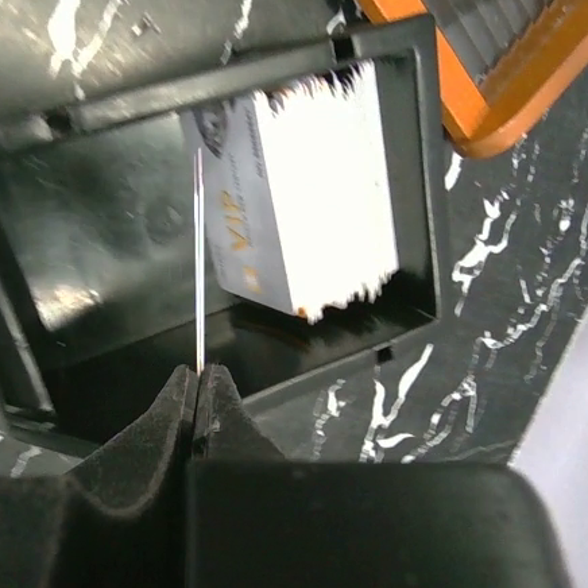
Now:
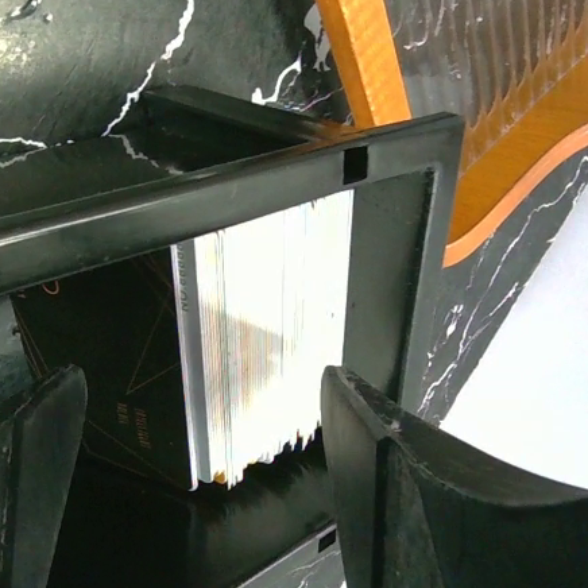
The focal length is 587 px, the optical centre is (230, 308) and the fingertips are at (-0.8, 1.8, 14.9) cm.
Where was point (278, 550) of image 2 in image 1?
[348, 354]
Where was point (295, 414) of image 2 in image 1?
[356, 267]
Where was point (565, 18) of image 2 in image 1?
out of view
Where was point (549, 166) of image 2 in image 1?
out of view
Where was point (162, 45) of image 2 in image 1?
[232, 26]
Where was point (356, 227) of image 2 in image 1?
[383, 112]
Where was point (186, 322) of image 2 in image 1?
[261, 170]
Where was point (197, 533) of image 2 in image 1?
[292, 354]
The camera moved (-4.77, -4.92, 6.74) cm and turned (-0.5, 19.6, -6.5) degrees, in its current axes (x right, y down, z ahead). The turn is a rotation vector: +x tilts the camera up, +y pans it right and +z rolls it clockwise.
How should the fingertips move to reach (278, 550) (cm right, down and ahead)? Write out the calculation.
Same point in image 1: (348, 354)
Lens distortion: small
Without the rotation = (348, 354) rotated by (0.5, -19.6, 6.5) degrees = (140, 350)
Disparity in y = 350 - 550 = -200 px
Pixels from centre = 350 - 308 = 42 px
Depth = (focal length × move down - pixels from centre × move ahead) / disparity = (587 × (-4.92) - 42 × 6.74) / (-200) = (-2888.04 - 283.08) / (-200) = -3171.12 / (-200) = 15.9 cm
Right of the camera = (x - centre x) × depth / focal length = (278 - 230) × 15.9 / 587 = 1.3 cm
Down from the camera = (y - centre y) × depth / focal length = (550 - 308) × 15.9 / 587 = 6.6 cm
From the fingertips = (right, down, depth) - fingertips = (1.3, 6.6, 15.9) - (-0.8, 1.8, 14.9) = (2.1, 4.8, 1.0) cm
Between the fingers? no
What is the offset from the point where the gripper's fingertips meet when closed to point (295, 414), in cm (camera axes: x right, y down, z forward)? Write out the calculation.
Same point in image 1: (356, 267)
Lens distortion: small
Without the rotation = (356, 267) rotated by (0.5, -19.6, 6.5) degrees = (157, 265)
Disparity in y = 265 - 414 = -149 px
Pixels from centre = 265 - 308 = -43 px
Depth = (focal length × move down - pixels from centre × move ahead) / disparity = (587 × (-4.92) - (-43) × 6.74) / (-149) = (-2888.04 - (-289.82)) / (-149) = -2598.22 / (-149) = 17.4 cm
Right of the camera = (x - centre x) × depth / focal length = (295 - 230) × 17.4 / 587 = 1.9 cm
Down from the camera = (y - centre y) × depth / focal length = (414 - 308) × 17.4 / 587 = 3.1 cm
From the fingertips = (right, down, depth) - fingertips = (1.9, 3.1, 17.4) - (-0.8, 1.8, 14.9) = (2.7, 1.3, 2.5) cm
Between the fingers? no
